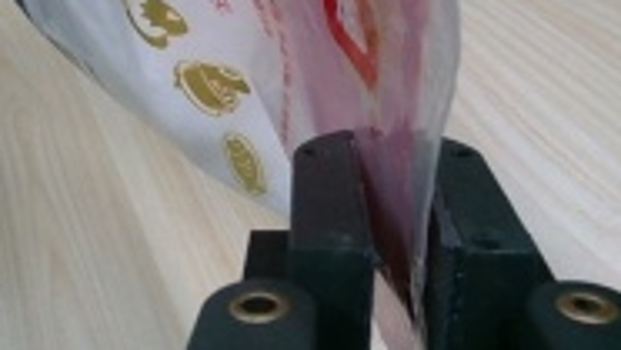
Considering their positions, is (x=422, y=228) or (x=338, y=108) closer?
(x=422, y=228)

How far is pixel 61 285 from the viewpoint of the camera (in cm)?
30.5

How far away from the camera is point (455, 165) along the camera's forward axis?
98 mm

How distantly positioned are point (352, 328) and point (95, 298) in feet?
0.79

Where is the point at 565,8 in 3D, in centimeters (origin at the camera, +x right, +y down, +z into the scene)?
(12.4, -8.1, 34.7)

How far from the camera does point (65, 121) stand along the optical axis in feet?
1.21

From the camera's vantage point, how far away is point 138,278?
29.9 centimetres

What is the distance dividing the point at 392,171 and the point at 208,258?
0.697ft

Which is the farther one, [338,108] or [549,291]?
[338,108]

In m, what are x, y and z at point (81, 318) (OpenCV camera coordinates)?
(-0.091, 0.057, 0.293)

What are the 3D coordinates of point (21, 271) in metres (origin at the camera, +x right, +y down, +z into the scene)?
(-0.124, 0.041, 0.314)

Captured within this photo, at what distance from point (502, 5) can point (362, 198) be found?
0.970 feet

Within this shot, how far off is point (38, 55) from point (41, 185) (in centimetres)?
10.2

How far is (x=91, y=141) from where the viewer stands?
35.5cm

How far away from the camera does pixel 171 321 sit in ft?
0.93

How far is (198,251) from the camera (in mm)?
301

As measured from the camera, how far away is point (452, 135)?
0.31m

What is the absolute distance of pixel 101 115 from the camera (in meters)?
0.37

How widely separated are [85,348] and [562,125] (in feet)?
0.70

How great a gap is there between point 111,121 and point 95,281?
92 mm
